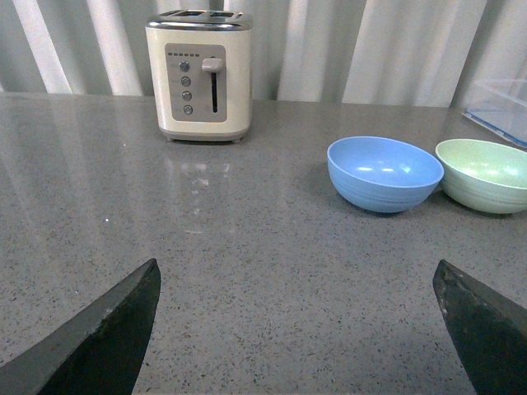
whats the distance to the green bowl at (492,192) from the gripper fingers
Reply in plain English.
Straight-line range from the fingertips to the green bowl at (492,192): 35.4 cm.
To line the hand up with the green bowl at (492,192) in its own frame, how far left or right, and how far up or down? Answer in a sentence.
Aligning the claw with the green bowl at (492,192) in the end effector's frame takes 24.3 cm right and 10.0 cm down.
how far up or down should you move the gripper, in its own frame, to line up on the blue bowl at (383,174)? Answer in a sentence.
For the arm to point straight at the blue bowl at (383,174), its up/down shift in the gripper's frame is 11.9 cm down.
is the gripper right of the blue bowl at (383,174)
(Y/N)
N
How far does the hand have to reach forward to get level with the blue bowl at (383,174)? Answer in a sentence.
Counting only the direction the gripper points, the blue bowl at (383,174) is ahead of the jaw tips by 32.2 cm.
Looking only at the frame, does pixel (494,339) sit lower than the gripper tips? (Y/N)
Y.
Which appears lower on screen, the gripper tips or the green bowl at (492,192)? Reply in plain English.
The gripper tips are lower in the picture.
